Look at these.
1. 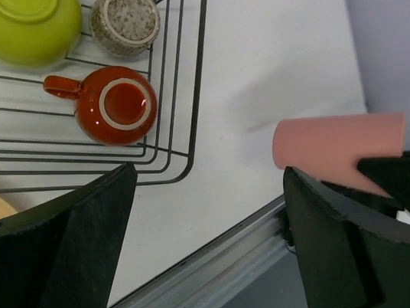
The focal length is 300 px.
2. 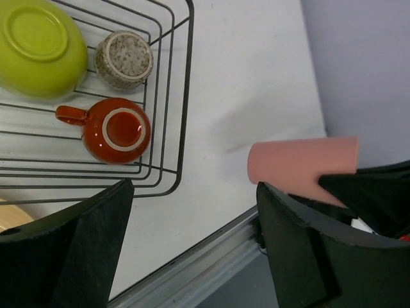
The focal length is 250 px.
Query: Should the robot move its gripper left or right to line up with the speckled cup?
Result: Left.
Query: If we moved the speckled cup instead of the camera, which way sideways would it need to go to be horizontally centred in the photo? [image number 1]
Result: Right.
